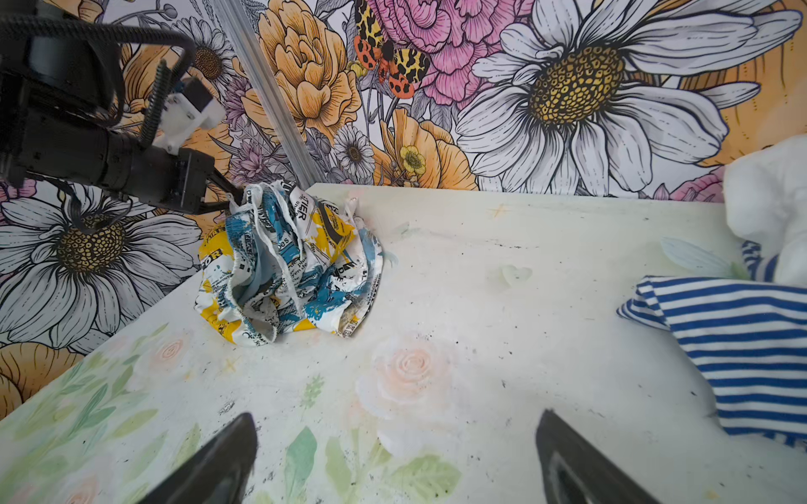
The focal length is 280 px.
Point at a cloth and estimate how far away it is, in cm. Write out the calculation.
Pixel: (292, 261)
Opposite edges: (201, 258), (381, 272)
Span in pixels = sqrt((381 - 201)^2 + (272 - 258)^2) = 181 px
Real span ≈ 22.7 cm
Distance = focal length * real span / span in pixels = 280 * 22.7 / 181 = 35.1 cm
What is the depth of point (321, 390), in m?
0.300
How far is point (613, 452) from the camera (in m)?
0.195
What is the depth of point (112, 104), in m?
0.268
